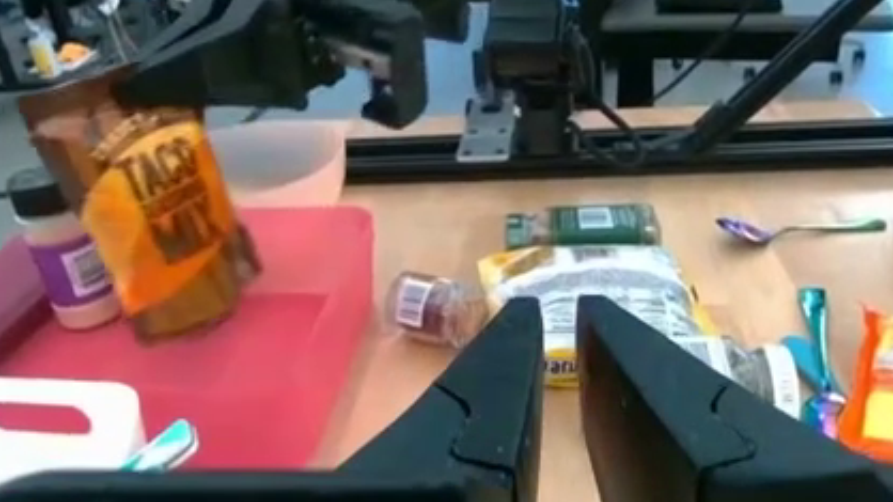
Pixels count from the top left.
The packet measures 2.4 inches across.
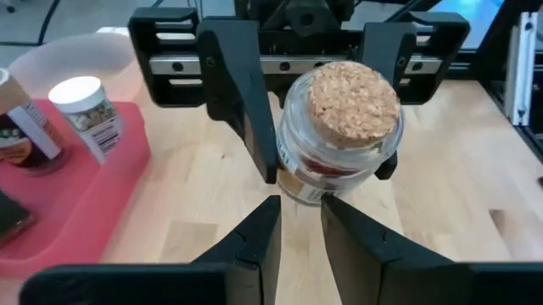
The cork stopper measures 1.1 inches across.
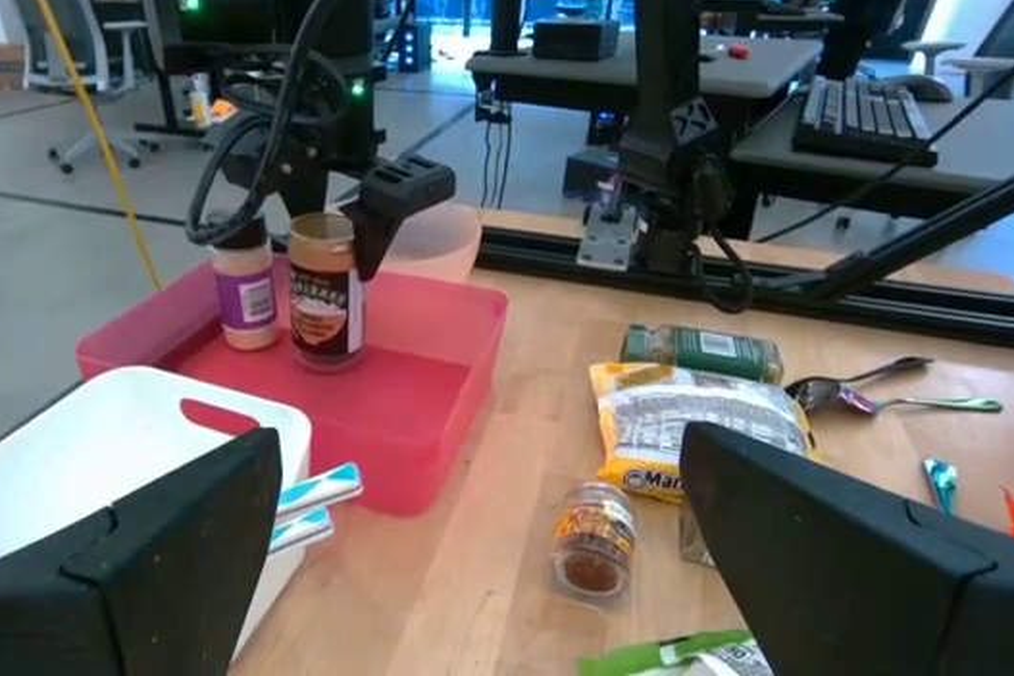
The brown-labelled spice jar measures 2.1 inches across.
